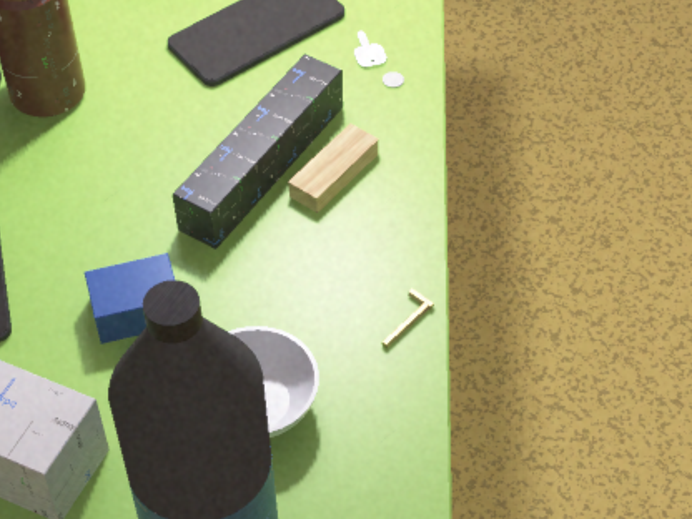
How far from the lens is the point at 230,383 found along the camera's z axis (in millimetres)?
827

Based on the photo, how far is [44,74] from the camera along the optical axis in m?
1.271

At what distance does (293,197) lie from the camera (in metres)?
1.250

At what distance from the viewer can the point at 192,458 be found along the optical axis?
2.730 feet

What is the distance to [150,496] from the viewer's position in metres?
0.878

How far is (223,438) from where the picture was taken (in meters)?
0.830

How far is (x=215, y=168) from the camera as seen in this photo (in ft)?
3.979

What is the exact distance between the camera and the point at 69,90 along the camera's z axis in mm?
1299

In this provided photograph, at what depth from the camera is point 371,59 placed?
4.431ft
